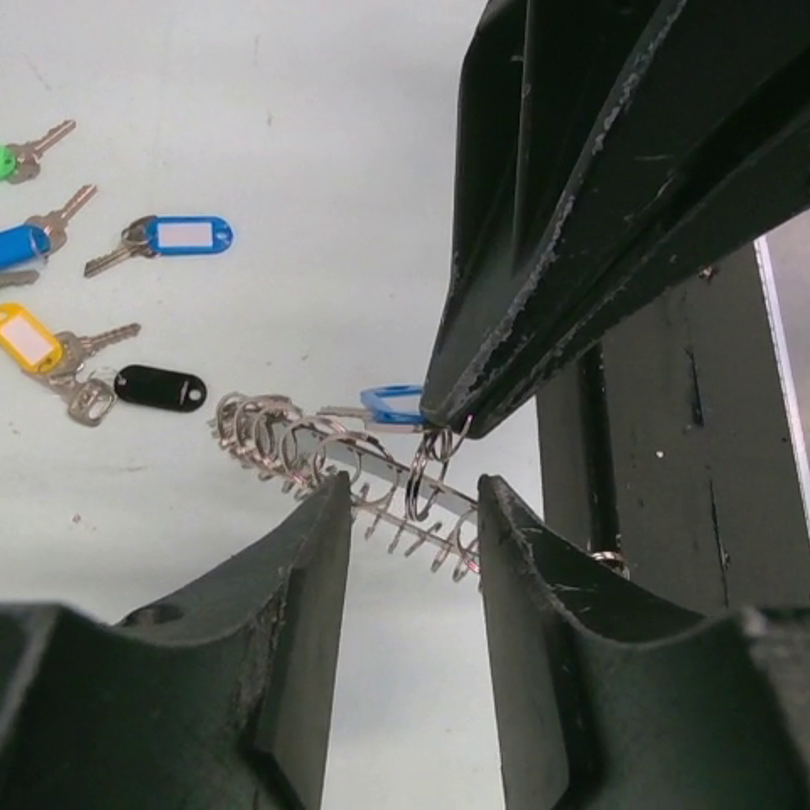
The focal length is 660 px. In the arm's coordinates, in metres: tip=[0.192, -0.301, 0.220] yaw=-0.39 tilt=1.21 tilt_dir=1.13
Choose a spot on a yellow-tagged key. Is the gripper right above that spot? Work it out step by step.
Yellow-tagged key: at (14, 328)
Where the gripper would land: (366, 569)
Gap right in the image ≈ -0.193 m
Gap up in the image ≈ 0.125 m
Image right, in the arm's axes = (cos(yaw), sin(yaw)) = (cos(-0.39), sin(-0.39)) = (0.925, -0.380)
Image up, in the arm's axes = (-sin(yaw), cos(yaw)) = (0.380, 0.925)
Move = gap right × image right + gap up × image up = -0.193 × (0.925, -0.380) + 0.125 × (0.380, 0.925) = (-0.131, 0.189) m
New position = tip + move = (0.192, -0.301) + (-0.131, 0.189) = (0.061, -0.112) m
Length of the move = √((-0.131)² + 0.189²) = 0.230 m
Lined up (within 0.02 m)? 0.230 ≥ 0.02, so no
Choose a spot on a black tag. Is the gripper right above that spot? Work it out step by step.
Black tag: at (149, 387)
Where the gripper would land: (366, 569)
Gap right in the image ≈ -0.119 m
Gap up in the image ≈ 0.094 m
Image right, in the arm's axes = (cos(yaw), sin(yaw)) = (cos(-0.39), sin(-0.39)) = (0.925, -0.380)
Image up, in the arm's axes = (-sin(yaw), cos(yaw)) = (0.380, 0.925)
Move = gap right × image right + gap up × image up = -0.119 × (0.925, -0.380) + 0.094 × (0.380, 0.925) = (-0.074, 0.132) m
New position = tip + move = (0.192, -0.301) + (-0.074, 0.132) = (0.118, -0.169) m
Length of the move = √((-0.074)² + 0.132²) = 0.151 m
Lined up (within 0.02 m)? 0.151 ≥ 0.02, so no
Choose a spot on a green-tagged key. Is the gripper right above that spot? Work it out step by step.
Green-tagged key: at (14, 161)
Where the gripper would land: (366, 569)
Gap right in the image ≈ -0.210 m
Gap up in the image ≈ 0.229 m
Image right, in the arm's axes = (cos(yaw), sin(yaw)) = (cos(-0.39), sin(-0.39)) = (0.925, -0.380)
Image up, in the arm's axes = (-sin(yaw), cos(yaw)) = (0.380, 0.925)
Move = gap right × image right + gap up × image up = -0.210 × (0.925, -0.380) + 0.229 × (0.380, 0.925) = (-0.107, 0.292) m
New position = tip + move = (0.192, -0.301) + (-0.107, 0.292) = (0.085, -0.009) m
Length of the move = √((-0.107)² + 0.292²) = 0.311 m
Lined up (within 0.02 m)? 0.311 ≥ 0.02, so no
